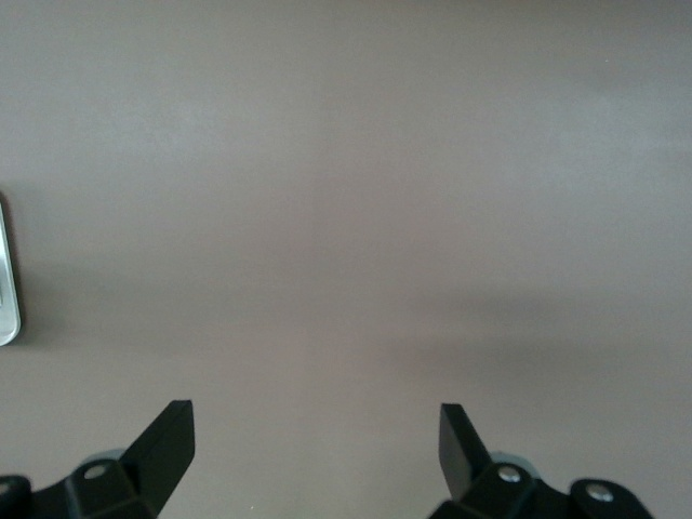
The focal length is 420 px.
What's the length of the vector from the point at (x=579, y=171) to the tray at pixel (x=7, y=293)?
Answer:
It comes to 76.5 cm.
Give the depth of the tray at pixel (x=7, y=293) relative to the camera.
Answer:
Roughly 54.5 cm.
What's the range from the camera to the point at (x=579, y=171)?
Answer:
Roughly 53.9 cm.
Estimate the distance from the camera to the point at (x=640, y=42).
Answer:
I'd estimate 51.5 cm.
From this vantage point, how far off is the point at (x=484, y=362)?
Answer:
That's 58.0 cm.
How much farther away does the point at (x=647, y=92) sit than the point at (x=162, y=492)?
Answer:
That's about 39.9 cm.
